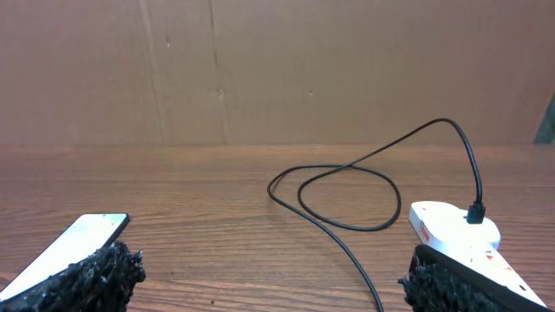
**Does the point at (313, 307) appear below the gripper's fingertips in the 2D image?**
Yes.

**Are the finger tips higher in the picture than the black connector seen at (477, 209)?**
No.

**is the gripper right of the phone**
yes

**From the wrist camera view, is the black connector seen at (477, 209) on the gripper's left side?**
no

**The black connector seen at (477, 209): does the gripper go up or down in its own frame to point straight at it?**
Move the gripper down.

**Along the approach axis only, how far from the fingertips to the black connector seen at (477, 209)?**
Approx. 17.4 cm.

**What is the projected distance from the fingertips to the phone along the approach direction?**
That'd be 22.6 cm.

